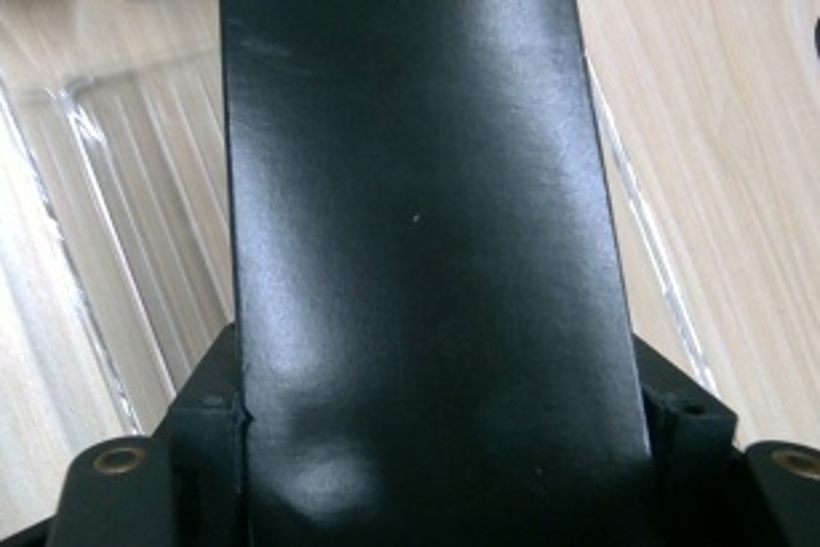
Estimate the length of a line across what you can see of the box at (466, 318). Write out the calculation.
True span ≈ 4.9 cm
Edge pixels: (241, 331), (625, 310)
Apparent span = √((625 - 241)² + (331 - 310)²) = 385 px
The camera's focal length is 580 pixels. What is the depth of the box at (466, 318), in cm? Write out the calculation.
Depth = focal length · true span / apparent span = 580 · 4.9 / 385 = 7.4 cm
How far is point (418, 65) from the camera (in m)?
0.08
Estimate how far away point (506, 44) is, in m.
0.08
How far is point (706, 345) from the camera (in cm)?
25.8
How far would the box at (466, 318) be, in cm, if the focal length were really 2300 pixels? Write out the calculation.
Depth = focal length · true span / apparent span = 2300 · 4.9 / 385 = 29.3 cm
